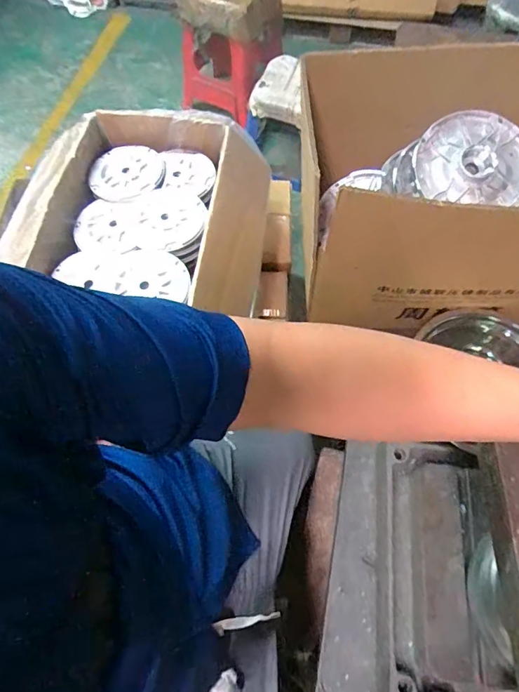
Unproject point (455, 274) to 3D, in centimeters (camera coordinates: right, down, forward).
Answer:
(27.0, -9.9, 61.3)

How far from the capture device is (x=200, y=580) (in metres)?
0.49

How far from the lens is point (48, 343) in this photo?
0.23 metres

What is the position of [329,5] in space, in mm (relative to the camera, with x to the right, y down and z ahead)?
(305, -1469, 1928)

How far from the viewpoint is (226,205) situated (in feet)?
2.56

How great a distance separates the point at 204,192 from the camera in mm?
802

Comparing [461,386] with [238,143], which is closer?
[461,386]

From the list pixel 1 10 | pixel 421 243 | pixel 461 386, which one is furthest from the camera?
pixel 1 10

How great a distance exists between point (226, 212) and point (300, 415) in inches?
21.17

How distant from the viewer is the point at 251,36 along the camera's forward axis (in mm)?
1633

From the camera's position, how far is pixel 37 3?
2.20 m

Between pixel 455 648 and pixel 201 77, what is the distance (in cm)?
206.6

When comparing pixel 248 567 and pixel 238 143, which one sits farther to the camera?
pixel 238 143

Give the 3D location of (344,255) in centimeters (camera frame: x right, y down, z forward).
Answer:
(11.7, -12.4, 61.1)

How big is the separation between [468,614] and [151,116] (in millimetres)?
900

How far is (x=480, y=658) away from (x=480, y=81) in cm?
75.1

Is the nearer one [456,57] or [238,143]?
[456,57]

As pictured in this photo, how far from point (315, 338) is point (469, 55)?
0.55 m

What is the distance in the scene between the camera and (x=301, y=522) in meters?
0.97

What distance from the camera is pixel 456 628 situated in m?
0.52

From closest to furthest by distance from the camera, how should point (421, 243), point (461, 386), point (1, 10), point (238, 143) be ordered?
point (461, 386) < point (421, 243) < point (238, 143) < point (1, 10)

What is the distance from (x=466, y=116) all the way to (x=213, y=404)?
1.559 feet

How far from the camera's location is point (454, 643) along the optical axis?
0.51 meters
